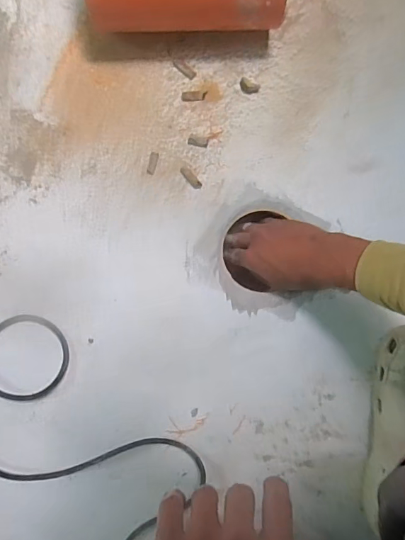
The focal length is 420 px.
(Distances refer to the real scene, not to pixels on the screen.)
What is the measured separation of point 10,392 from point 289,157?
44.2 cm

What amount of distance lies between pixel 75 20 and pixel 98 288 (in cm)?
32.9

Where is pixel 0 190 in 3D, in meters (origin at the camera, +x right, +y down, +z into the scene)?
(-0.248, -0.098, 0.514)

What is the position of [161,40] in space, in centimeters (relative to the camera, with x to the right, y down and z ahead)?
(-5.0, -28.2, 51.6)

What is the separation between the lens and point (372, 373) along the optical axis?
0.52 meters

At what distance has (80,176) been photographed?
1.692 ft

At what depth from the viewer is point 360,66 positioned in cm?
52.1

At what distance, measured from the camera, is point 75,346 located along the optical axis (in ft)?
1.68

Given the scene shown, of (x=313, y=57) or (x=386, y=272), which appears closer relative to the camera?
(x=386, y=272)

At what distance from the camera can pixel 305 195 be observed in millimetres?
520

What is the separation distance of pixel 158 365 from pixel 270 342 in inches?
5.54

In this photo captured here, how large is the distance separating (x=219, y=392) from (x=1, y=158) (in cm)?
39.3

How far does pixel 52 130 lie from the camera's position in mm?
514

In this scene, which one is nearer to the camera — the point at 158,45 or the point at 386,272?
the point at 386,272

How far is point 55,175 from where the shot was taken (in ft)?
1.69

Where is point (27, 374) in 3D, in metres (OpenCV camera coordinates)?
(-0.210, 0.125, 0.502)

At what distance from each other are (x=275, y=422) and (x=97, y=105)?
0.45m

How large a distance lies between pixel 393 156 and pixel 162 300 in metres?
0.34

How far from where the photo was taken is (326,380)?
522mm

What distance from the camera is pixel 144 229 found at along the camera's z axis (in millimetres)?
517

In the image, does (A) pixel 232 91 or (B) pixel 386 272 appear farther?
(A) pixel 232 91
